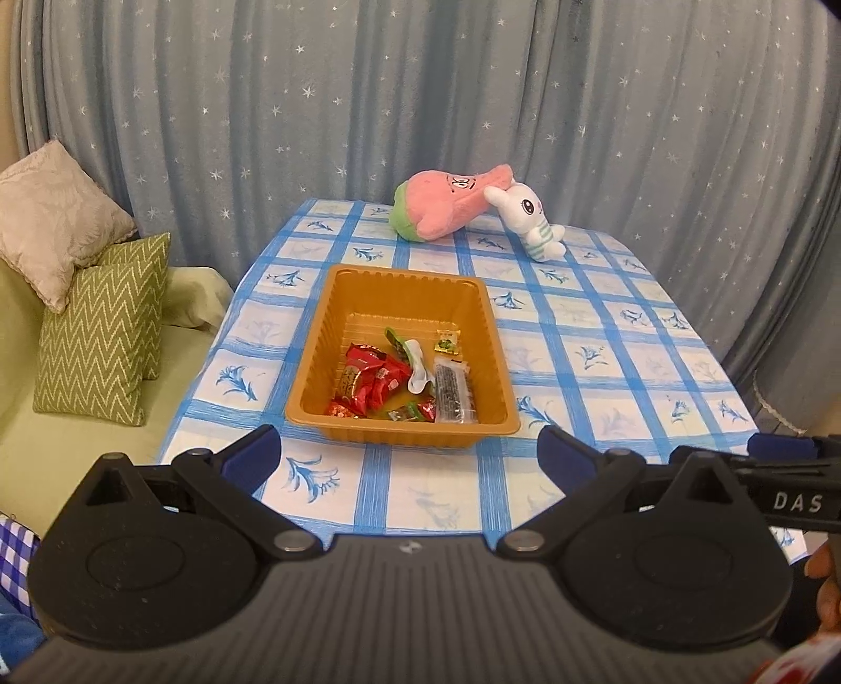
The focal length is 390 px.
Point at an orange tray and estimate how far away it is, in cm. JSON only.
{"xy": [360, 302], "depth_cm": 55.0}
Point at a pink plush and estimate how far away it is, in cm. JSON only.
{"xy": [436, 202], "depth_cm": 68.4}
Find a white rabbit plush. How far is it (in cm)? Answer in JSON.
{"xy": [518, 205], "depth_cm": 66.9}
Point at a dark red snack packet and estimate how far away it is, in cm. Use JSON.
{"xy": [395, 371], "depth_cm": 43.2}
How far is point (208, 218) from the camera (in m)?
0.963
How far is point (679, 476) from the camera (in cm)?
7.0
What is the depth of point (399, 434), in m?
0.366
